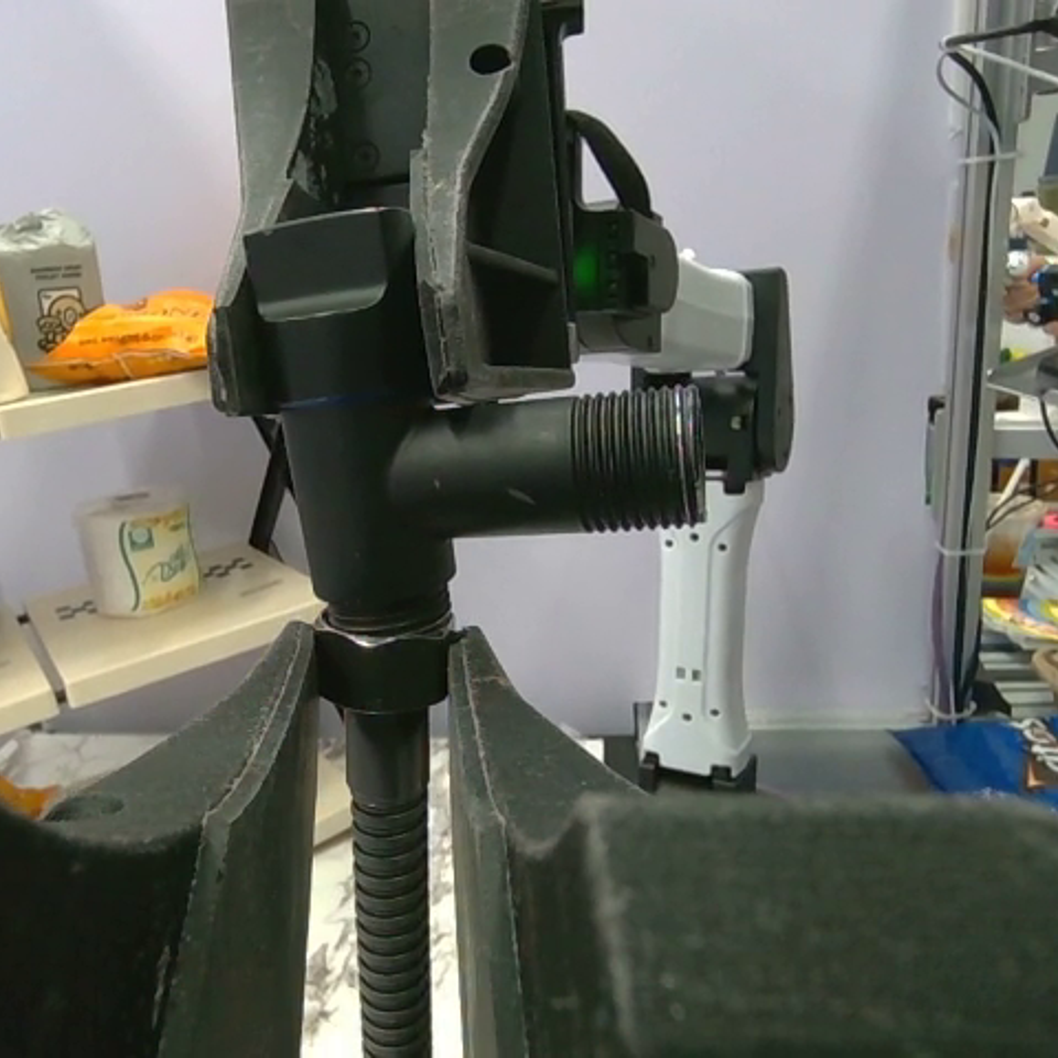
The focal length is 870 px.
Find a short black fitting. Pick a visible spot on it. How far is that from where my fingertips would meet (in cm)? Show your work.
Where the fingertips would meet: at (387, 648), depth: about 14.9 cm
Short black fitting: at (611, 461), depth: about 11.6 cm
Forward = object depth - fingertip depth = 11.6 - 14.9 = -3.3 cm
Right of the fingertips: about 3.1 cm
Down from the fingertips: about -2.9 cm
Total distance = sqrt(forward^2 + right^2 + down^2) = sqrt((-3.3)^2 + 3.1^2 + (-2.9)^2) = 5.4 cm
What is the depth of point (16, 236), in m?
0.672
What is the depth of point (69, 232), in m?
0.690
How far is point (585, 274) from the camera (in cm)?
30.3
